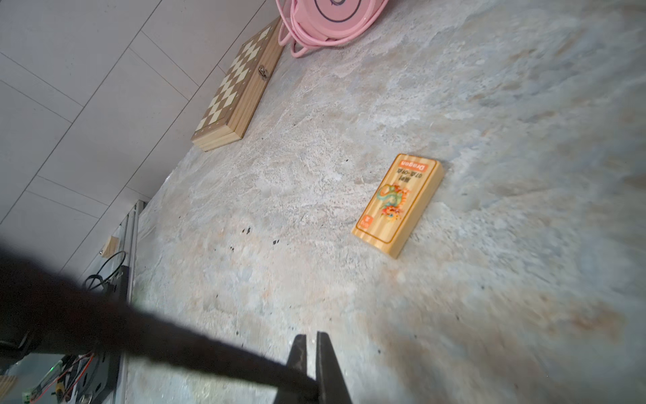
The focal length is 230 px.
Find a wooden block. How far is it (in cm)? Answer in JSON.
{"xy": [411, 181], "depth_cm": 13.7}
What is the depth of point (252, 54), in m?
0.409
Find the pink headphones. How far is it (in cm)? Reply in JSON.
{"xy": [321, 23], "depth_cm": 26.6}
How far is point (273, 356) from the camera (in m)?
0.159
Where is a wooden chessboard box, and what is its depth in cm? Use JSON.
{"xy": [223, 125], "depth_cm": 33.7}
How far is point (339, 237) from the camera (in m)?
0.169
